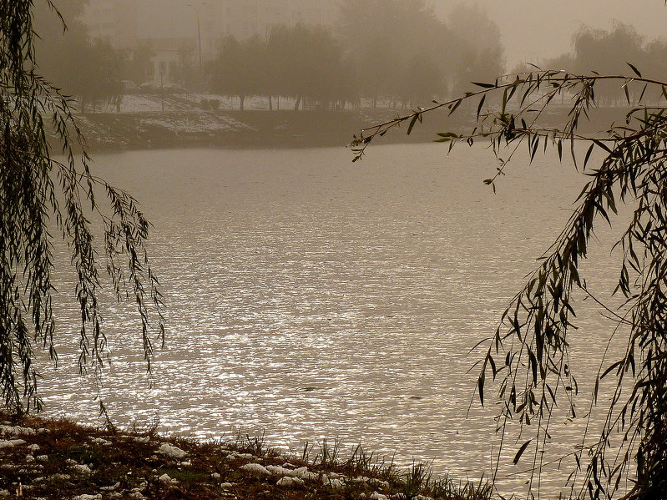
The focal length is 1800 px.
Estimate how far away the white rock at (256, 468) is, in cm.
1177.3
